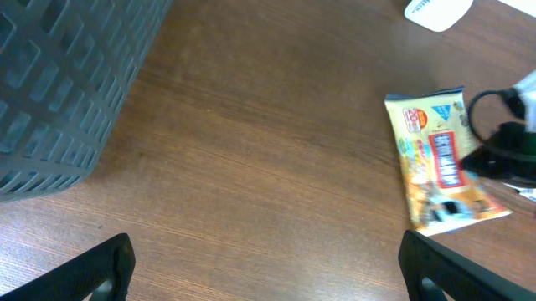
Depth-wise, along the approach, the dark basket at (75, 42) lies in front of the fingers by 0.129 m.
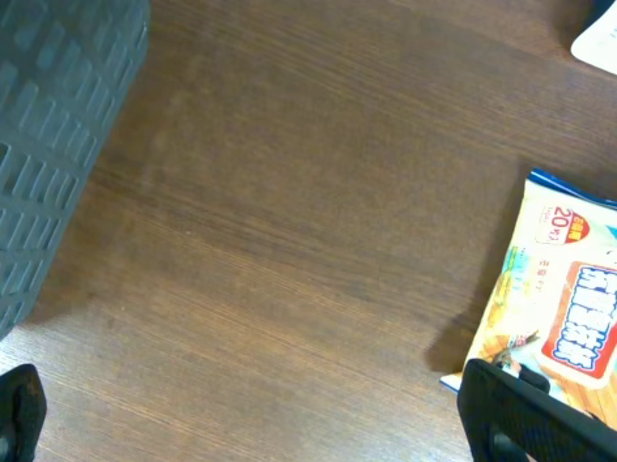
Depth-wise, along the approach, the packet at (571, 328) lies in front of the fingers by 0.216 m.
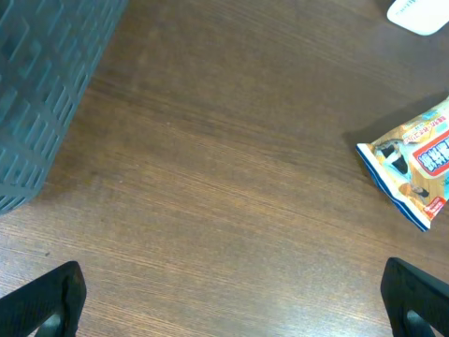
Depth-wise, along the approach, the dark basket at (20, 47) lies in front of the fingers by 0.129 m.
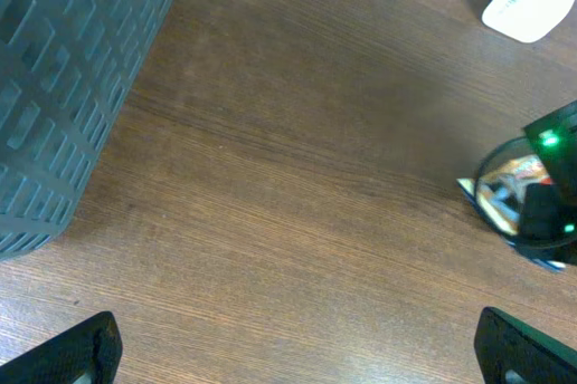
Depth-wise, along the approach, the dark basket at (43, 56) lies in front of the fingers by 0.129 m.
